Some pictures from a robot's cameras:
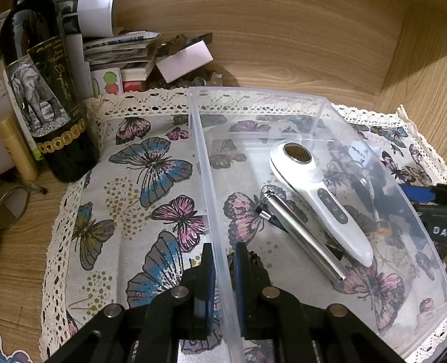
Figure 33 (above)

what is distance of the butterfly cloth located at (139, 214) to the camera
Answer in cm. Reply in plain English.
The butterfly cloth located at (139, 214) has a depth from the camera of 18.5 cm.
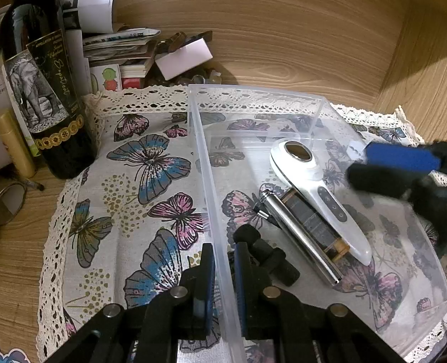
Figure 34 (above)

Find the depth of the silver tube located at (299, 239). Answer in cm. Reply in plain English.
The distance from the camera to the silver tube located at (299, 239) is 16.7 cm.
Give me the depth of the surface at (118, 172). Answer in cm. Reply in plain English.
The distance between the camera and the surface at (118, 172) comes out to 21.2 cm.
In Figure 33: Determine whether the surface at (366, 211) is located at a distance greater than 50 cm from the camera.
No
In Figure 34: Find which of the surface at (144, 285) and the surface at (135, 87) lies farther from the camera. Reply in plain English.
When the surface at (144, 285) and the surface at (135, 87) are compared by camera distance, the farther is the surface at (135, 87).
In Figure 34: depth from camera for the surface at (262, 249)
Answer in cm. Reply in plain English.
Along the camera's viewing axis, the surface at (262, 249) is 15.7 cm out.
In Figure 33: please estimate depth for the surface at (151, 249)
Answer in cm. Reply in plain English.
The range from the camera to the surface at (151, 249) is 16.2 cm.
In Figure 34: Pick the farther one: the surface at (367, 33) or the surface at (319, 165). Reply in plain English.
Between the surface at (367, 33) and the surface at (319, 165), the object deeper in the scene is the surface at (367, 33).
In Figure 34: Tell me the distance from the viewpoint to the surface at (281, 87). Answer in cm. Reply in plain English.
From where the picture was taken, the surface at (281, 87) is about 39.2 cm away.
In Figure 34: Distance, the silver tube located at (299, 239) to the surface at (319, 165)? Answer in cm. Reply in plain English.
The distance of the silver tube located at (299, 239) from the surface at (319, 165) is about 8.1 cm.
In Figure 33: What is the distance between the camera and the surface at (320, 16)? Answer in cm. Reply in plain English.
The camera sees the surface at (320, 16) at a depth of 28.6 cm.
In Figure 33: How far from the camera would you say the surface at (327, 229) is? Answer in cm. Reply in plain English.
The surface at (327, 229) has a depth from the camera of 17.8 cm.
